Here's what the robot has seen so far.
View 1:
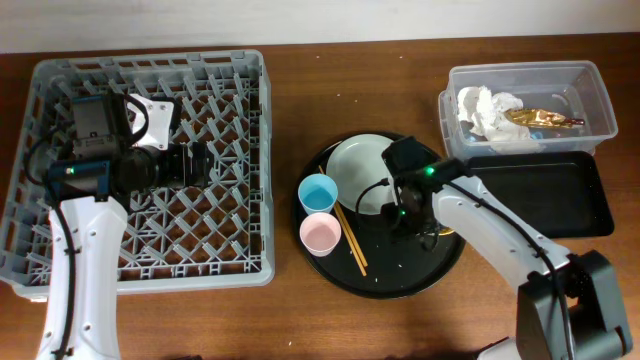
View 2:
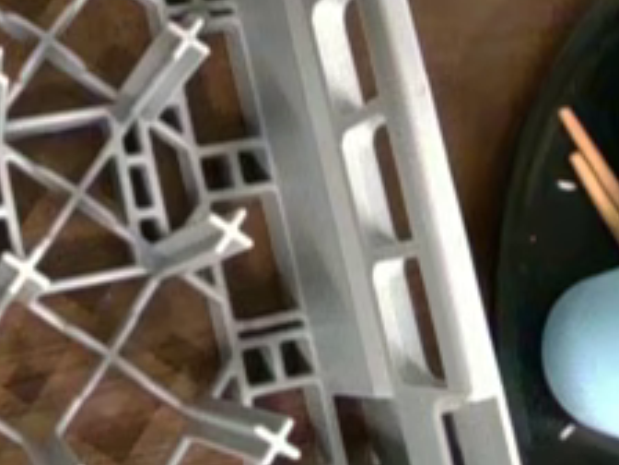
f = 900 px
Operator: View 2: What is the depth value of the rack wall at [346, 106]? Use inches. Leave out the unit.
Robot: 10.8
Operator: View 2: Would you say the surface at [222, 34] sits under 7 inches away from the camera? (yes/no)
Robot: no
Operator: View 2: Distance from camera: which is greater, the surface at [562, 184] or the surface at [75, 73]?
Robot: surface at [562, 184]
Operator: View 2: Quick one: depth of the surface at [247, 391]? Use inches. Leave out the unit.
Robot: 12.1
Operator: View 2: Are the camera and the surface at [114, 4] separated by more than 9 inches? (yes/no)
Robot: yes
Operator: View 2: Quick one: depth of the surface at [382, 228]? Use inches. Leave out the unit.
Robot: 10.8
